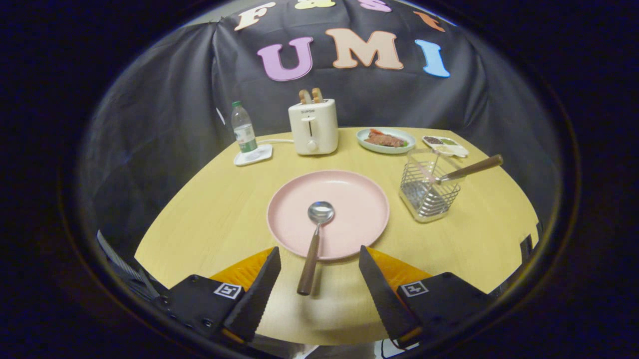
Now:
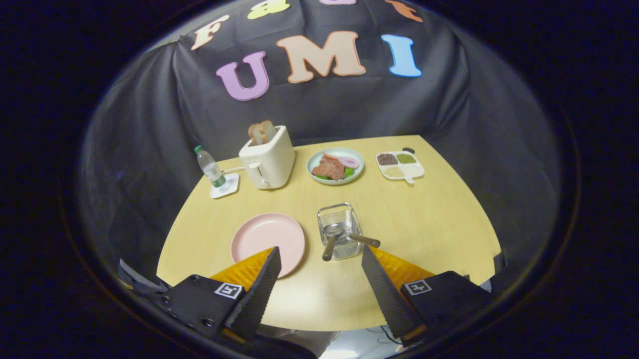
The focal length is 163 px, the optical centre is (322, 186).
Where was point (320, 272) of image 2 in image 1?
[411, 237]
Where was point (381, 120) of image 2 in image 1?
[416, 113]
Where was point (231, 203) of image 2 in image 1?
[261, 171]
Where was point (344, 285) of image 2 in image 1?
[444, 249]
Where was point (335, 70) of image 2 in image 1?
[377, 62]
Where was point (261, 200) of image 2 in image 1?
[302, 167]
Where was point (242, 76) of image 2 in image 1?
[284, 58]
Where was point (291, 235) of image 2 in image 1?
[359, 195]
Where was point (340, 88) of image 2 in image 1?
[380, 79]
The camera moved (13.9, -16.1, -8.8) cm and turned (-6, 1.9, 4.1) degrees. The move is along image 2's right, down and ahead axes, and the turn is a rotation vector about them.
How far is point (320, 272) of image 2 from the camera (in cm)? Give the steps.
Match in image 1: (411, 237)
Lens distortion: too large to triangulate
Depth by eye ≈ 31.4 cm
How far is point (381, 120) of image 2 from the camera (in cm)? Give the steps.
Match in image 1: (416, 113)
Lens distortion: too large to triangulate
Depth by eye ≈ 71.1 cm
